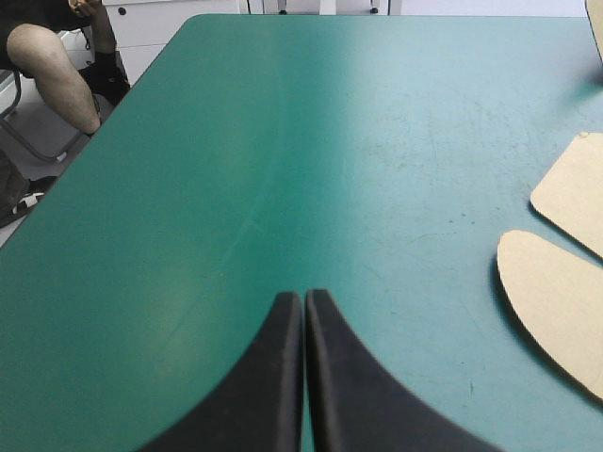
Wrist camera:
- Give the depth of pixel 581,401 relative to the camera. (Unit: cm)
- Approx. 24.8 cm
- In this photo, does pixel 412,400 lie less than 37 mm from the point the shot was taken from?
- No
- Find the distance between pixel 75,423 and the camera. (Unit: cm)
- Approx. 24.3 cm
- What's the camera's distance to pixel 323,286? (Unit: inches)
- Approx. 11.9 in
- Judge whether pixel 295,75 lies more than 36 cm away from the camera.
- Yes
